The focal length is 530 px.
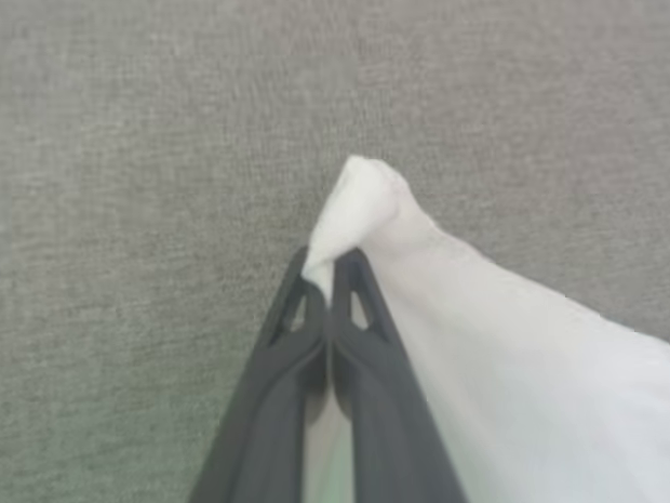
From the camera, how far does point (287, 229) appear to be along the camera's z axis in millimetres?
146

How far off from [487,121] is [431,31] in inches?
1.39

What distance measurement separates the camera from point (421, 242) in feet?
0.477

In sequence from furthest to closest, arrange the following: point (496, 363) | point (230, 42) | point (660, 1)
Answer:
point (660, 1), point (230, 42), point (496, 363)

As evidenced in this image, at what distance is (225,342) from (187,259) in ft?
0.079

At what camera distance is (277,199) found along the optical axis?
5.80 inches

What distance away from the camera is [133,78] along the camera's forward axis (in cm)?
15.3

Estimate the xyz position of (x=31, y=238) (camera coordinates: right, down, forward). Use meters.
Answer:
(-0.078, -0.004, 0.139)

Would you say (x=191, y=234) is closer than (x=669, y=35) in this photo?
Yes

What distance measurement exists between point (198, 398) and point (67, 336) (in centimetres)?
3.6

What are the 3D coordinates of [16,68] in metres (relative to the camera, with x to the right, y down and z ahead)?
(-0.091, -0.052, 0.150)

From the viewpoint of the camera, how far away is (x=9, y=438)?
129mm

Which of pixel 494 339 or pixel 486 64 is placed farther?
pixel 486 64

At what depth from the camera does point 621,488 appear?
0.137m

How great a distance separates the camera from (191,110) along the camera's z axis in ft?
0.497

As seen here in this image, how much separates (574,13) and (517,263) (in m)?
0.093

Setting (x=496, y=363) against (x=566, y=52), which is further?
(x=566, y=52)

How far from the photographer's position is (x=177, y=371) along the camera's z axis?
0.446 ft

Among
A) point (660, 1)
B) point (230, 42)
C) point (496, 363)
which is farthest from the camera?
point (660, 1)

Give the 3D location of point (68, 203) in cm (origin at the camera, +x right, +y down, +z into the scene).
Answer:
(-7.1, -1.3, 14.2)

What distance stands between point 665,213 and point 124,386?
0.531ft

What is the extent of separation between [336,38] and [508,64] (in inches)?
2.19

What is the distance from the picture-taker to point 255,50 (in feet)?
0.519
